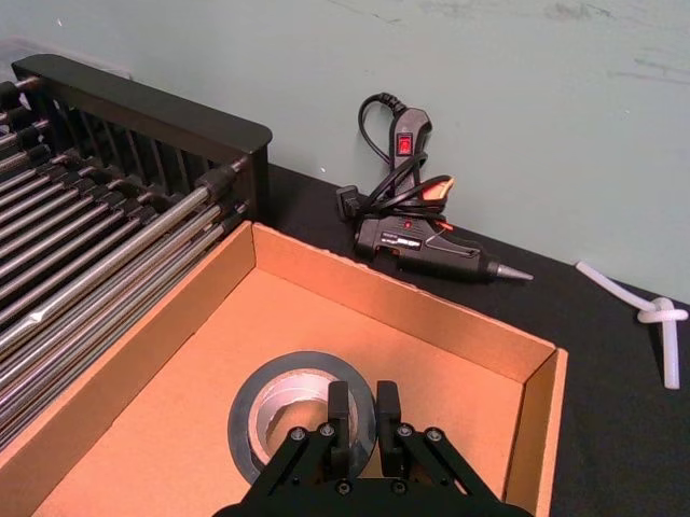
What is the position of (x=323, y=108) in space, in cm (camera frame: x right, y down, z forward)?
(-1.9, -12.3, 33.2)

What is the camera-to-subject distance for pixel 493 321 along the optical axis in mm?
230

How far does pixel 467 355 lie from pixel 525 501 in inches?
3.48

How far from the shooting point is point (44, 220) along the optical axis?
0.307 metres

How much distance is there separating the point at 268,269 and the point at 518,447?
0.184 m

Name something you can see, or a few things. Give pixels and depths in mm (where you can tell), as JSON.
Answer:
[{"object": "silver tape", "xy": [283, 411]}, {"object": "white glue stick", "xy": [660, 319], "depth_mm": 269}, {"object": "glue gun", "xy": [417, 233], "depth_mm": 291}]

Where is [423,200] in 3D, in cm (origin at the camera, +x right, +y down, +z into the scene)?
(5.0, -4.3, 28.2)

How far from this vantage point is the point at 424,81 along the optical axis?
282 mm

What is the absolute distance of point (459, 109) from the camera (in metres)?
0.283

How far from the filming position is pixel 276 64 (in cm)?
32.7

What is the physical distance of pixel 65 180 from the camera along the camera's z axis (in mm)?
332

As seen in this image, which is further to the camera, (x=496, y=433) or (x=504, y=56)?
(x=504, y=56)

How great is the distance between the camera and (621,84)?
23.3 centimetres

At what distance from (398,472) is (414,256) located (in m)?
0.165

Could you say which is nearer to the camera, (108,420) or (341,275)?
(108,420)

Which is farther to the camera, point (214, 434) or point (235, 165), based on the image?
point (235, 165)

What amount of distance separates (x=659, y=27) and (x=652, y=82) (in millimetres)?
27

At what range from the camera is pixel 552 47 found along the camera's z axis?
23.7 cm
